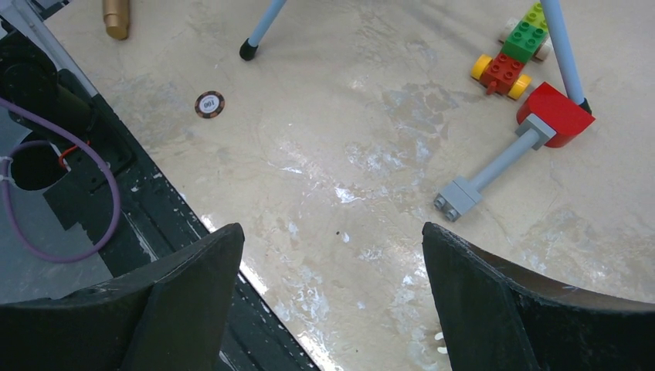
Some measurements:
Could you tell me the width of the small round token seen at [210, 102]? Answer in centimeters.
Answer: 4.0 centimeters
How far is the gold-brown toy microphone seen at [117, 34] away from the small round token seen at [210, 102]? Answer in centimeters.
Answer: 19.2 centimeters
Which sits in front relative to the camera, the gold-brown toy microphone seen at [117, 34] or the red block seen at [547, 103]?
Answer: the red block
